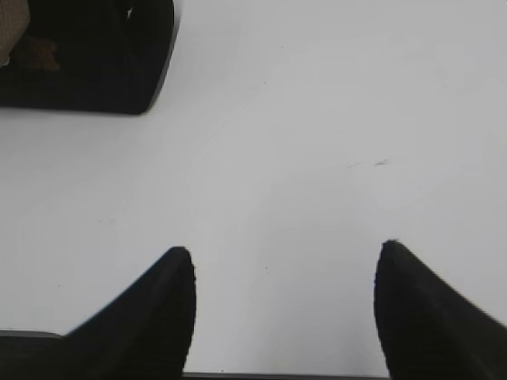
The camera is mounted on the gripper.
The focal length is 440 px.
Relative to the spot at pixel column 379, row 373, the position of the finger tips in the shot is higher.
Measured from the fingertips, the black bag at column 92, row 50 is 0.345 m away.
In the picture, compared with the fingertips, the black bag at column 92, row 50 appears higher.
